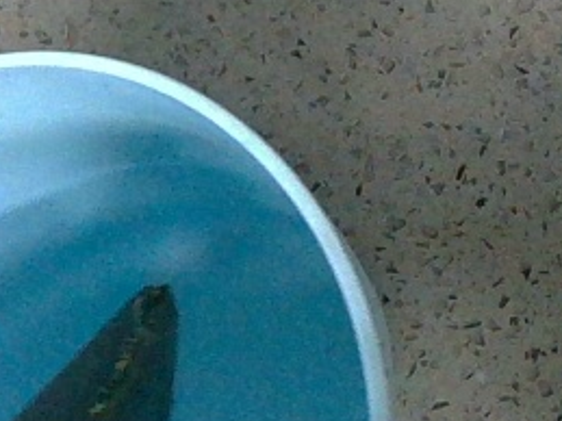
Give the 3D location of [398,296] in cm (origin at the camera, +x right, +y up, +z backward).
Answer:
(2.2, -1.6, -16.5)

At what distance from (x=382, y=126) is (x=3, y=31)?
0.089m

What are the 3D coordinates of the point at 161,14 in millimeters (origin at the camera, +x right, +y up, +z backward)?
(-26, 42, -184)

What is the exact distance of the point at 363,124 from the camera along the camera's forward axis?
0.558 ft

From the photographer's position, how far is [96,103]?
0.342ft

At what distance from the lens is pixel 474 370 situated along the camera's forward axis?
16.1 cm

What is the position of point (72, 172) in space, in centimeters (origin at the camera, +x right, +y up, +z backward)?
(-3.1, 0.6, -13.1)

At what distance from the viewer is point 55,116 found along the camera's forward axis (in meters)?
0.109

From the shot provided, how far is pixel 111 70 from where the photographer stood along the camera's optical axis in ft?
0.293

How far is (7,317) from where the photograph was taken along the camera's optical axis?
0.137 m

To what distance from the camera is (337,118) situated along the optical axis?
171 mm

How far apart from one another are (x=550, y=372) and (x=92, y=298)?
8.2cm

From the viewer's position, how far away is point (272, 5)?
0.178 metres

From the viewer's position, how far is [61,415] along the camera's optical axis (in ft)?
0.256
